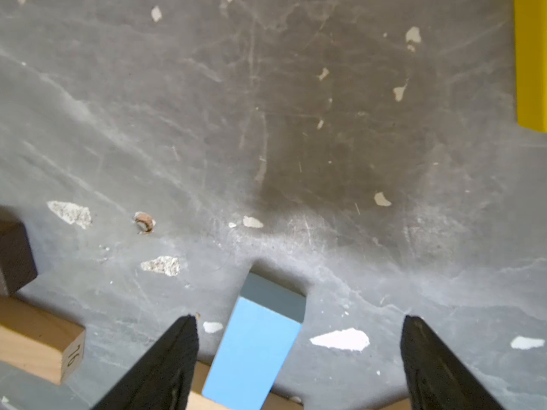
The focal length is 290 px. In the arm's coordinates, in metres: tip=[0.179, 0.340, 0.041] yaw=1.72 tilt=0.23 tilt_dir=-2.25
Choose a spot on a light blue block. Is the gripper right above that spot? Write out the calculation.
Light blue block: pixel (268, 311)
Spot straight below the gripper: (307, 268)
Offset right in the picture ≈ -0.015 m
Offset up in the picture ≈ -0.010 m
Picture right, in the arm's axes = (cos(yaw), sin(yaw)) = (cos(1.72), sin(1.72)) = (-0.149, 0.989)
Picture up, in the arm's axes = (-sin(yaw), cos(yaw)) = (-0.989, -0.149)
Move = offset right · picture right + offset up · picture up = -0.015 · (-0.149, 0.989) + (-0.010) · (-0.989, -0.149) = (0.012, -0.013) m
New position = tip + move = (0.179, 0.340) + (0.012, -0.013) = (0.191, 0.327) m
Distance to move = √(0.012² + (-0.013)²) = 0.018 m
Lined up (within 0.02 m)? 0.018 < 0.02, so yes
